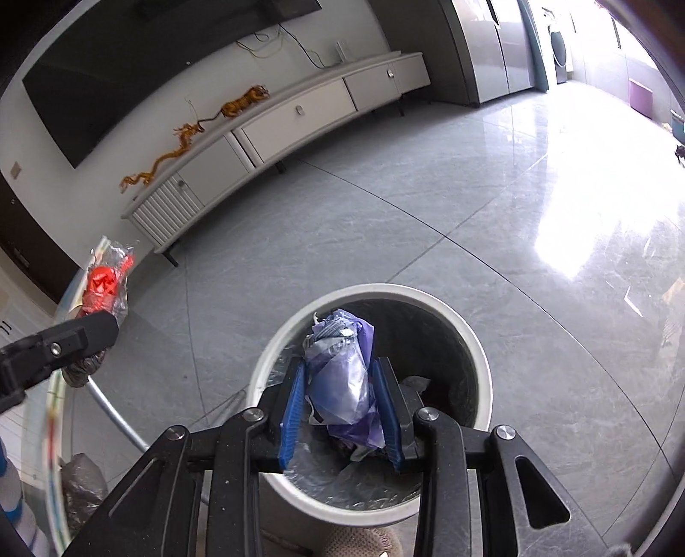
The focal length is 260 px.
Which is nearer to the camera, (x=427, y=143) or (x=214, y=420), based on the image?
(x=214, y=420)

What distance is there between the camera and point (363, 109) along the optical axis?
112.8cm

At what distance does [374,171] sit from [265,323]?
713 mm

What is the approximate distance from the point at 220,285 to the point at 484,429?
3.004ft

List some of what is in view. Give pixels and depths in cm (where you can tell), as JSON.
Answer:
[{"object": "red wrapper", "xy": [104, 285]}, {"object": "open bin", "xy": [480, 355], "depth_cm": 21.3}]

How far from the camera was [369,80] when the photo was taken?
39.92 inches

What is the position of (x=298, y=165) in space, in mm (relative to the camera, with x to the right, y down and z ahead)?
(-209, -703, 1252)

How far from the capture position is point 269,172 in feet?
4.408

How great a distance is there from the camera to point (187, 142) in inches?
38.15

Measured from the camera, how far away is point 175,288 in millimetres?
1031

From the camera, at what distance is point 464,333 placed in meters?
0.229

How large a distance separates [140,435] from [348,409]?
0.969 m

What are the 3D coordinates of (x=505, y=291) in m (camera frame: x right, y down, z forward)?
(0.371, -0.016, 0.501)

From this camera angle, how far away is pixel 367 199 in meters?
0.857

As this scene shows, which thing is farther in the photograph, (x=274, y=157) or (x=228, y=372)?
(x=274, y=157)

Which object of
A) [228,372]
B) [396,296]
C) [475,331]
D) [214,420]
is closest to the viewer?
[396,296]

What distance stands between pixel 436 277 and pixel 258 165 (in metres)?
0.981

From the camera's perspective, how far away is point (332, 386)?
0.343ft
